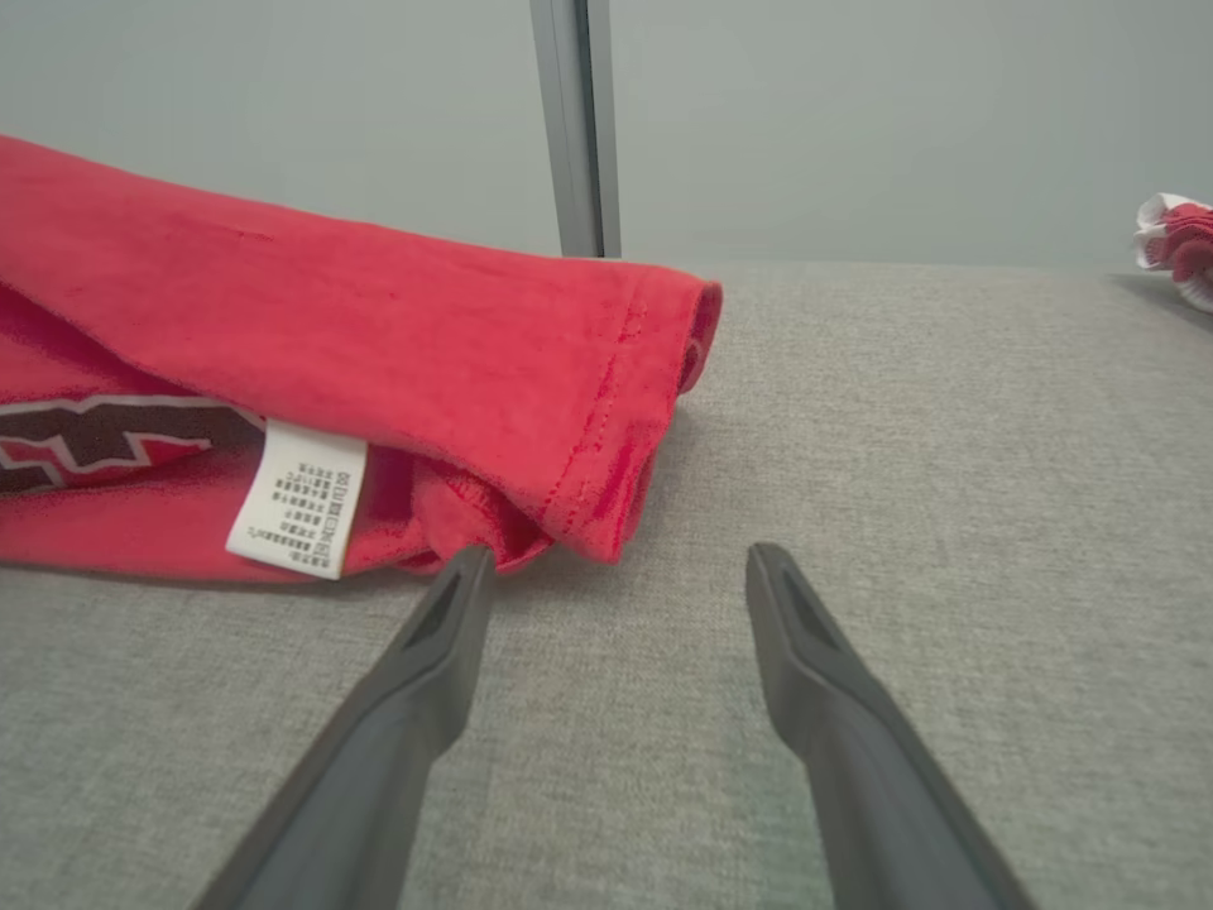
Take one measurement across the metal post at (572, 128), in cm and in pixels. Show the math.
Physical size ≈ 6.4 cm
Edge pixels: (547, 130), (613, 126)
Apparent size = √((613 − 547)² + (130 − 126)²) = 66 px
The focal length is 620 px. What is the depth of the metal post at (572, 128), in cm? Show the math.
Distance = focal length × physical size ÷ apparent size = 620 × 6.4 ÷ 66 = 60.1 cm
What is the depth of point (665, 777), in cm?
10.5
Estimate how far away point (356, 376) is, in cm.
13.1
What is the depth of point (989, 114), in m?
0.50
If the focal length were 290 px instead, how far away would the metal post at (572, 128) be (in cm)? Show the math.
Distance = focal length × physical size ÷ apparent size = 290 × 6.4 ÷ 66 = 28.1 cm
